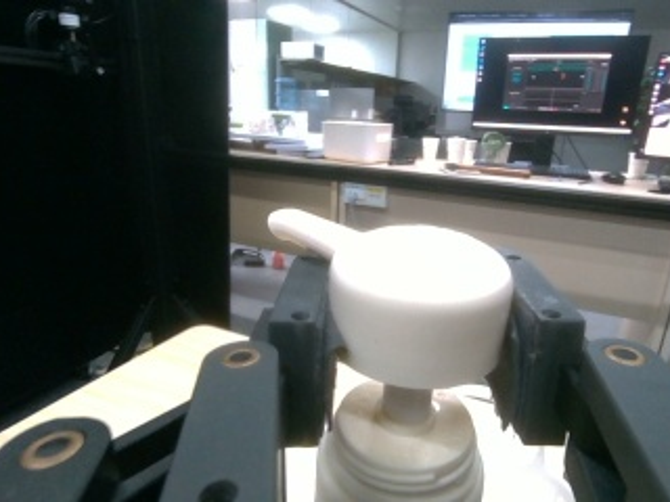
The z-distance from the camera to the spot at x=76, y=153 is 1.342 metres.
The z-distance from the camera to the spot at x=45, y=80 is 1.232 metres.
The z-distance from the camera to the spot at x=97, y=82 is 1.339 metres.
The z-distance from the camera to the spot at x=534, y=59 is 1.710 metres.
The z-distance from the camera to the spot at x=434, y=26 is 4.293 metres.
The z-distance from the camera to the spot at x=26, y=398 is 1.407 metres.
